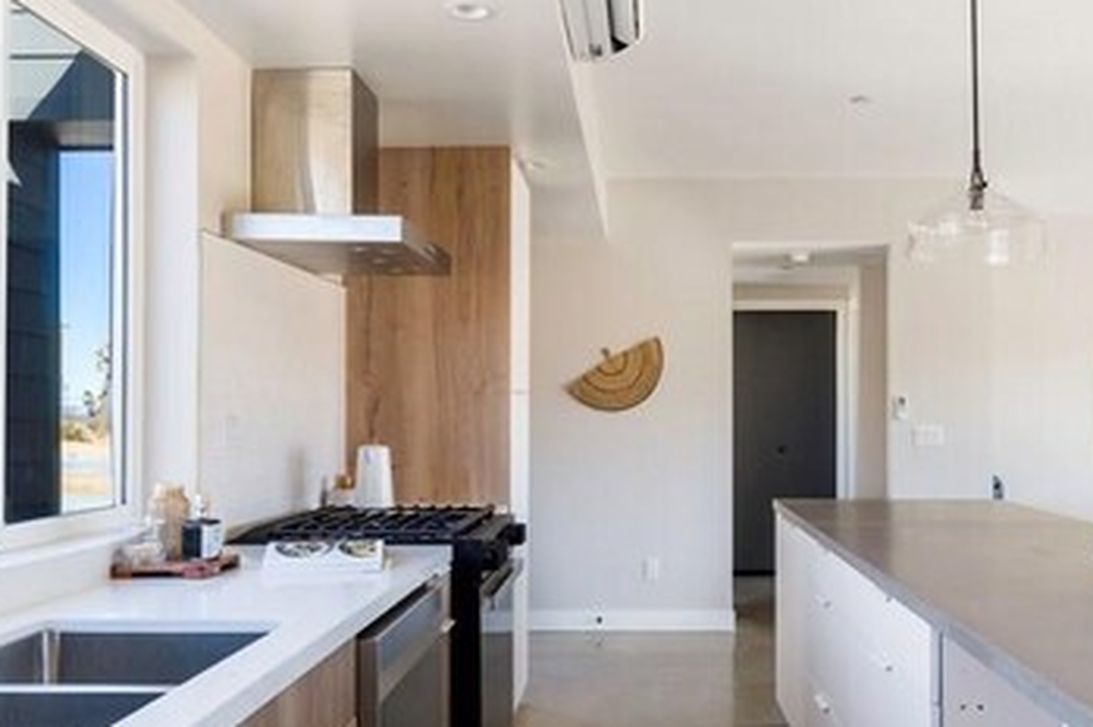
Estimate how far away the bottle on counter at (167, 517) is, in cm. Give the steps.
Endpoints: (171, 483), (166, 560)
Actual size ≈ 17.9 cm
Size in the image = sqrt((171 - 166)^2 + (560 - 483)^2) = 77 px
Focal length ≈ 970 px
Distance = focal length * actual size / size in the image = 970 * 17.9 / 77 = 225.5 cm
